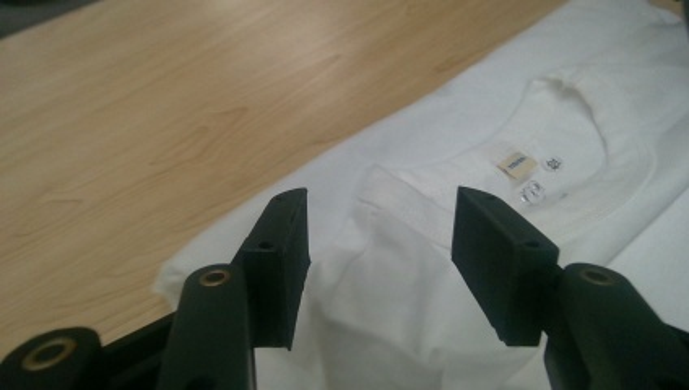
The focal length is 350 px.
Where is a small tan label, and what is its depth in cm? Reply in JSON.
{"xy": [517, 166], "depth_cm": 17.8}
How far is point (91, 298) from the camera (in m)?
0.15
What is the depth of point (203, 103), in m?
0.21
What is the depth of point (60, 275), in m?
0.16
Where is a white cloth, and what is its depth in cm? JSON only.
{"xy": [576, 96], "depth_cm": 20.1}
